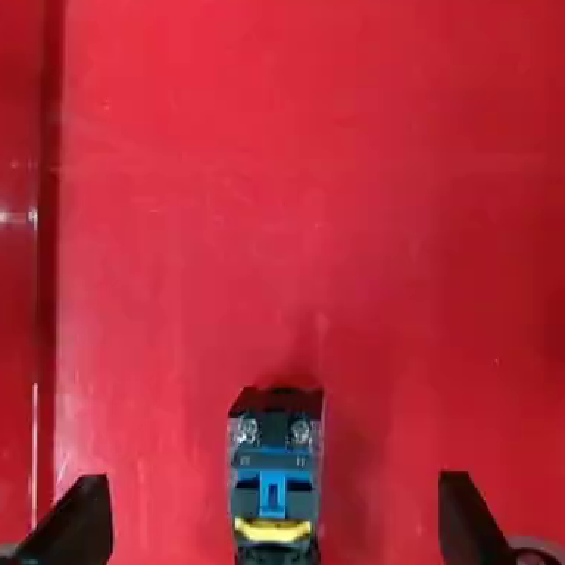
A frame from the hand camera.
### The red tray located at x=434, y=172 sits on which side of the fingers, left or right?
right

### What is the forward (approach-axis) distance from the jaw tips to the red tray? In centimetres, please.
5.5

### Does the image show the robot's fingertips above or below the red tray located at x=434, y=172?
below

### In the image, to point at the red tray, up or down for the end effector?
up

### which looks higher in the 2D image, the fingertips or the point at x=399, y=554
the fingertips

